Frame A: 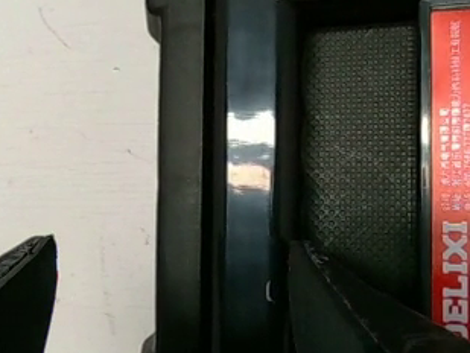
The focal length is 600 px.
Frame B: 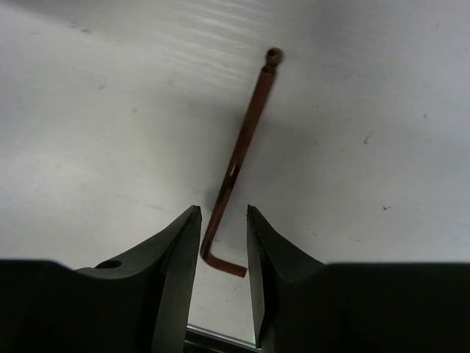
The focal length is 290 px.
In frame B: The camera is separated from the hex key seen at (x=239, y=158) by 5 inches.
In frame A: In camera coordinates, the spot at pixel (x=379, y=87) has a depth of 6 inches.
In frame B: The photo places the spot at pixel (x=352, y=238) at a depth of 6 inches.
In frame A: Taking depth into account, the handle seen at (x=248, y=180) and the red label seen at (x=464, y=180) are 2 inches apart.
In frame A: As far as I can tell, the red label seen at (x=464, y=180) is 6 inches from the camera.
